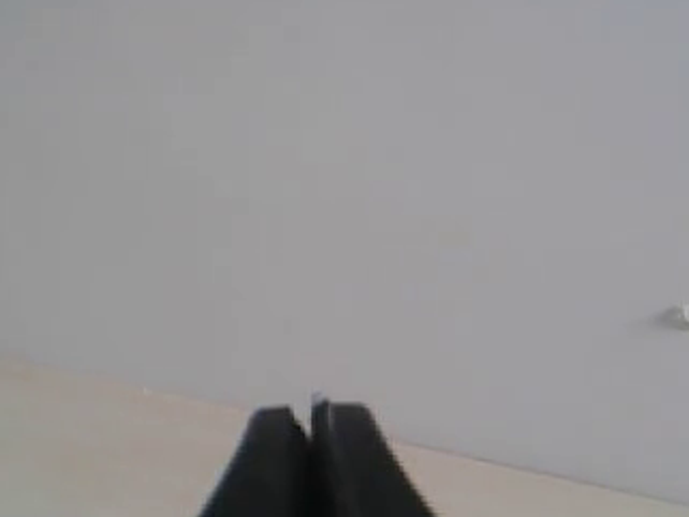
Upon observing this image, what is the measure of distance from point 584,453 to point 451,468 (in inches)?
3.53

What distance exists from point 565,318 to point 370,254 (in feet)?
0.433

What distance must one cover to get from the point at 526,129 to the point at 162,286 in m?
0.270

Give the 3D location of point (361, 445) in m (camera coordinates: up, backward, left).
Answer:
(-0.018, -0.106, -0.002)

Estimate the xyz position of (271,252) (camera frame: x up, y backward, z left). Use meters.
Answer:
(0.004, -0.707, 0.049)

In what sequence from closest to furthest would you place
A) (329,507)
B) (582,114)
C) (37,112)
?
(329,507) → (582,114) → (37,112)

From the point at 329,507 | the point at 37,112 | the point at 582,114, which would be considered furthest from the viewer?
the point at 37,112

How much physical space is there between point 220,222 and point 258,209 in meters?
0.029

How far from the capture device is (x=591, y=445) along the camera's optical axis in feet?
2.375

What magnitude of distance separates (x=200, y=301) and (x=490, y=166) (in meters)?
0.220

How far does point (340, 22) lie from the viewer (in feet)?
2.109

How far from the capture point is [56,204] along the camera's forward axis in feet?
2.358

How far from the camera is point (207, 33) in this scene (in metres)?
0.658

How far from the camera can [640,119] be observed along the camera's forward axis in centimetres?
63.9

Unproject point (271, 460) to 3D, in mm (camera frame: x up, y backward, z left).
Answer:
(-19, -101, 7)

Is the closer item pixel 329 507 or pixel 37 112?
pixel 329 507

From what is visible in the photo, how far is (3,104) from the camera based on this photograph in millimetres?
697

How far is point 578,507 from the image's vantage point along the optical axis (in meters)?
0.704

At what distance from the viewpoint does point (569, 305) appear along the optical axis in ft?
2.262

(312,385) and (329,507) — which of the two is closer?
(329,507)

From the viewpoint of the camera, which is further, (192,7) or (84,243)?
(84,243)

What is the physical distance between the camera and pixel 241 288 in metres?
0.720

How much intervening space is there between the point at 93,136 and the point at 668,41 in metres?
0.367
